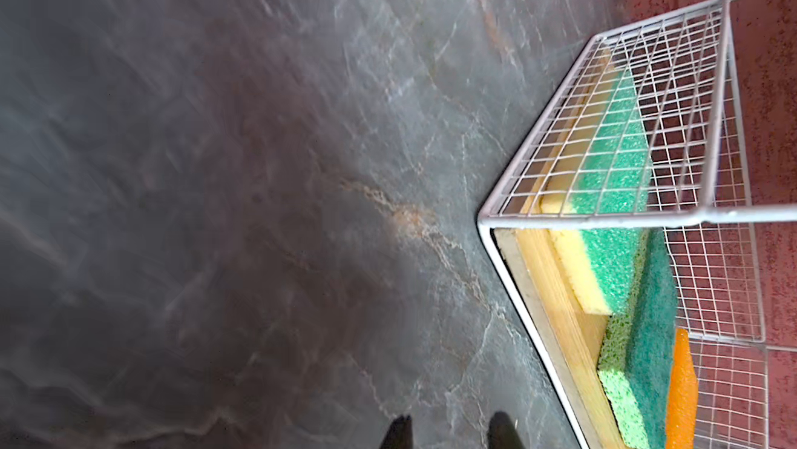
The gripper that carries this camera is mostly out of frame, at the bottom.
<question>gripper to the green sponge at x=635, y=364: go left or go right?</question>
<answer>That's right.</answer>
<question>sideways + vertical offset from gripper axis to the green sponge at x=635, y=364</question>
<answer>Shift 4.0in right and 3.2in down.</answer>
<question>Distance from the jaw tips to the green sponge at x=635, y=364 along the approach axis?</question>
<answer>3.8in.</answer>
